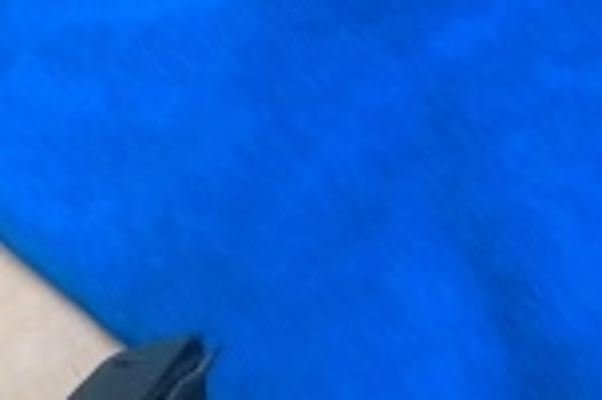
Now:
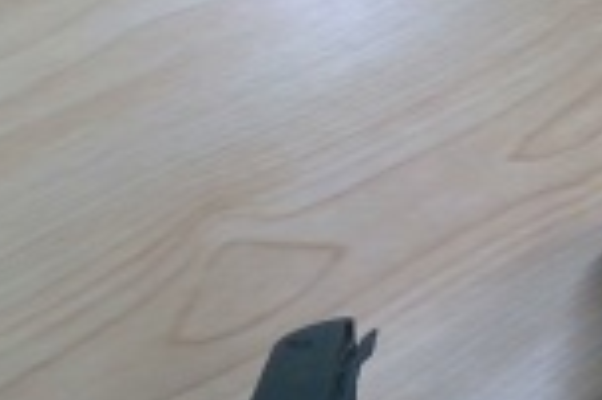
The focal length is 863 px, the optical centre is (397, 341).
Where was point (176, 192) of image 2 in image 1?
out of view
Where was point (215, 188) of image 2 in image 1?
out of view
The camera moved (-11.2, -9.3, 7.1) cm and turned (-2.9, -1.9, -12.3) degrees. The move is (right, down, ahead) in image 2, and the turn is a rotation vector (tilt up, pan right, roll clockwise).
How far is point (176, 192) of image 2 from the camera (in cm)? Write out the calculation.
Same point in image 1: out of view, so can't triangulate
Depth ≈ 14.6 cm
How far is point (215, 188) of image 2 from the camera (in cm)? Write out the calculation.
Same point in image 1: out of view, so can't triangulate
Depth ≈ 14.7 cm
